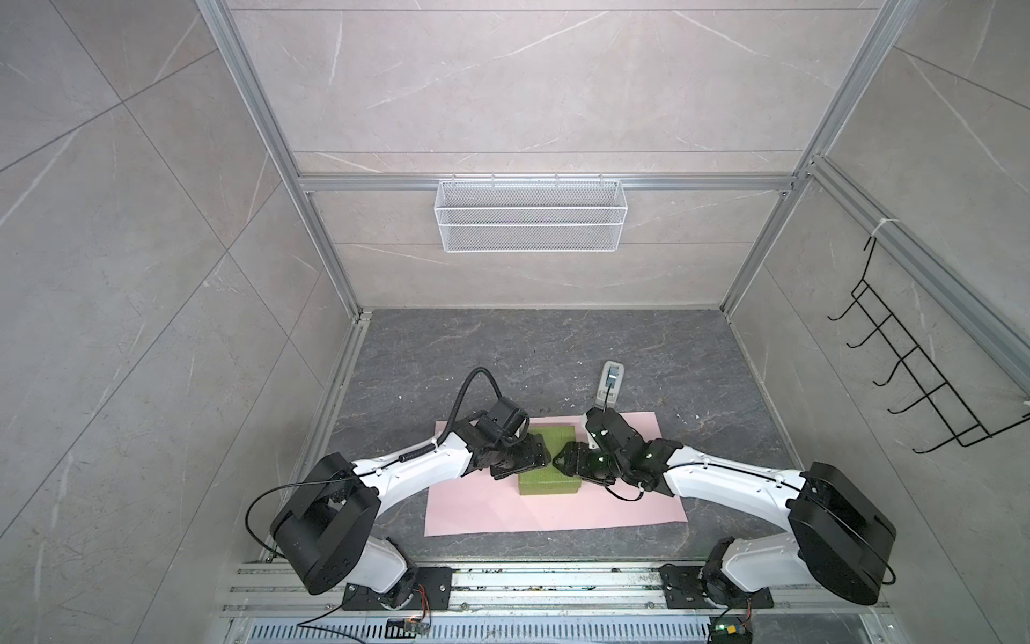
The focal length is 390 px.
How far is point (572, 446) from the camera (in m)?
0.771
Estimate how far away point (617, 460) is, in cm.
66.5
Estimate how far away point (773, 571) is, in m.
0.548
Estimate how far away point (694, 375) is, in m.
1.077
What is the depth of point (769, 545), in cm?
56.3
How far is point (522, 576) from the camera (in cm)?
77.3
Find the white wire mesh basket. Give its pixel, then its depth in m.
(475, 220), 0.955 m
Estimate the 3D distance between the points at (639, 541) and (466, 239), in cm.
79.2
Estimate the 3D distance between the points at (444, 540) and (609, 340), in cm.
68.0
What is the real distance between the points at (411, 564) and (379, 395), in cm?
48.7
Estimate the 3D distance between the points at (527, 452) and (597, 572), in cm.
28.1
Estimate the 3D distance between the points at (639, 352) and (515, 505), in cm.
55.5
